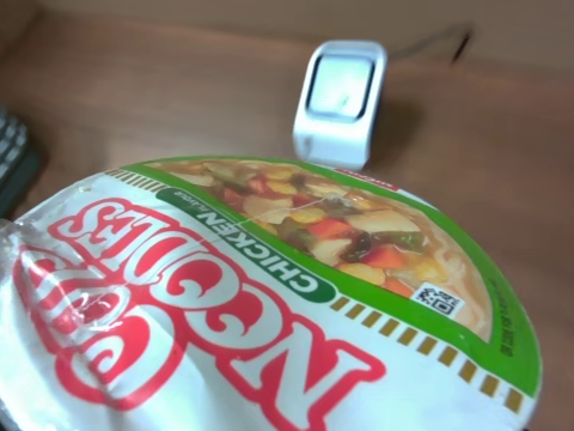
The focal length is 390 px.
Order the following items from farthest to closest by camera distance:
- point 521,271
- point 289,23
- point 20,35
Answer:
point 20,35 → point 289,23 → point 521,271

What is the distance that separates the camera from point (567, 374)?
36.2 cm

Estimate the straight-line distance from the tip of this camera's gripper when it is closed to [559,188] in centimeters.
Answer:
44.8

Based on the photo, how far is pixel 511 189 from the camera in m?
0.438

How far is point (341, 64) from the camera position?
0.454 m

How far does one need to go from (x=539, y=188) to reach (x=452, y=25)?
0.218 meters

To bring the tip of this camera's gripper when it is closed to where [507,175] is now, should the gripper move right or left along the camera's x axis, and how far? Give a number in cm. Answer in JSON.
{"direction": "right", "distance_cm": 25.0}

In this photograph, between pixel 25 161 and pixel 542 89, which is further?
pixel 25 161

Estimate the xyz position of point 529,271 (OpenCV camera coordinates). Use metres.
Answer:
(0.237, 0.055, 0.402)

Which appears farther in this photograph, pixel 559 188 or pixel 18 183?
pixel 18 183

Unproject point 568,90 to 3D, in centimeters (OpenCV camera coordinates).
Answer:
(32.1, -14.3, 47.1)

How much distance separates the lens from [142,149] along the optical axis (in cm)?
58.6

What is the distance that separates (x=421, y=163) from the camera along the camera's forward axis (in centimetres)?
47.4

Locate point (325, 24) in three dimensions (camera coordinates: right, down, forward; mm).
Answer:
(55, -273, 559)

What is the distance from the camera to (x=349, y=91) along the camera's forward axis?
44.8 cm

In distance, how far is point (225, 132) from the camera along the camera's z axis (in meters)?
0.562

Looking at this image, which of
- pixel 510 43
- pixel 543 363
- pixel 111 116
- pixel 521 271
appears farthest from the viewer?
pixel 111 116

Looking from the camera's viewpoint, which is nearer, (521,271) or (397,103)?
(521,271)

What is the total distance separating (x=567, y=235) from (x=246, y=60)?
478 mm

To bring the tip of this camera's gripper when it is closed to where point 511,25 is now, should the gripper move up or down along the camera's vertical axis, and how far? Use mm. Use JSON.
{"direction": "up", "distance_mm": 247}

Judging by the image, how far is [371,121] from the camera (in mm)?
442

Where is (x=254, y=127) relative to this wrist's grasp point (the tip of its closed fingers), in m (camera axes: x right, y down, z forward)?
(-0.039, -0.160, 0.459)

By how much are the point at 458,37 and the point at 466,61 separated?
0.037m

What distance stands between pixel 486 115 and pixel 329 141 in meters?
0.190

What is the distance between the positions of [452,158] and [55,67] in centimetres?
74.3

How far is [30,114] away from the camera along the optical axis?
2.267 ft

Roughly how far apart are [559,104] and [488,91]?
0.073 metres
